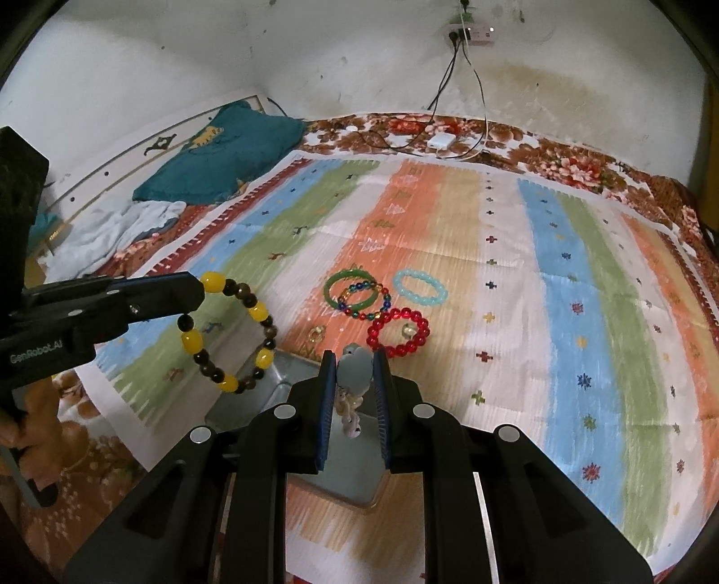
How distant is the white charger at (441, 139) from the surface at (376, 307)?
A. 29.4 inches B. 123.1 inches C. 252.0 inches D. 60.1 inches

A. 29.4 inches

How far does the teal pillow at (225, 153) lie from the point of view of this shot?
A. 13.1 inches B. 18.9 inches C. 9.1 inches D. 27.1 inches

D. 27.1 inches

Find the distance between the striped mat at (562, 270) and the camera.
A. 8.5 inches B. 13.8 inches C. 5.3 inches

B. 13.8 inches

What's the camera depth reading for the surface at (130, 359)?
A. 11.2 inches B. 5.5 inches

A. 11.2 inches

